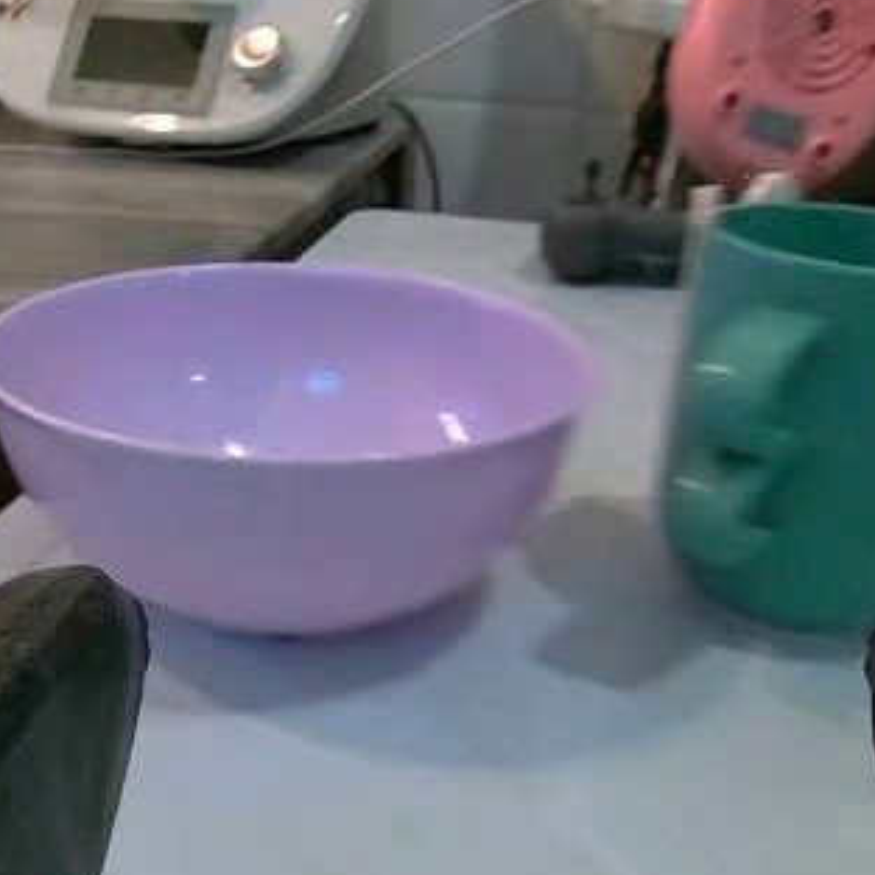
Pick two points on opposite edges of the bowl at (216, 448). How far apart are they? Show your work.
Physical size: about 11.9 cm
Edge pixels: (4, 448), (566, 448)
Apparent size = 566 - 4 = 562 px
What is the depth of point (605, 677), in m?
0.260
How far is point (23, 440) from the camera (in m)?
0.235
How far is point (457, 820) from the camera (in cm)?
21.7
